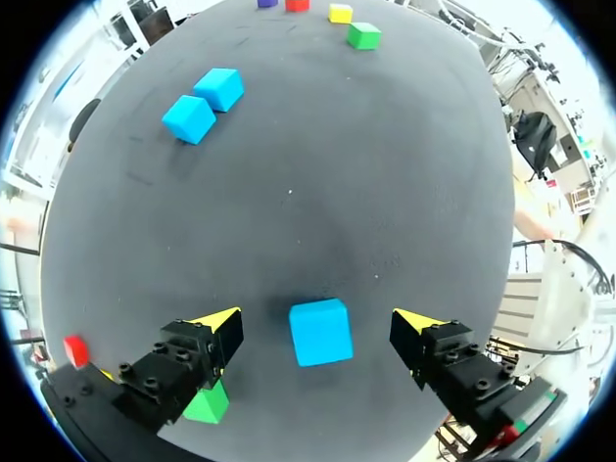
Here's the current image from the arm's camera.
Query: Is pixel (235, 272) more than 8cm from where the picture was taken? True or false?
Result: True.
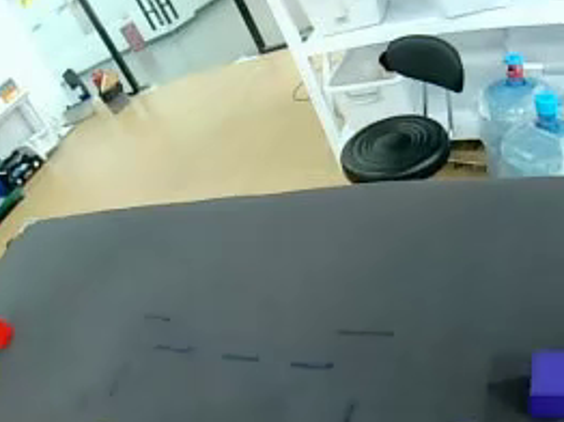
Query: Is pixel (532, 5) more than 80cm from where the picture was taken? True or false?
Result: True.
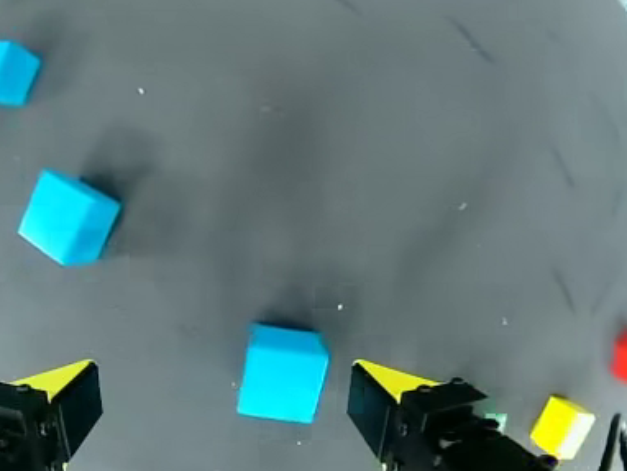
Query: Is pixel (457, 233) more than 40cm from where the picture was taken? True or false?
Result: False.
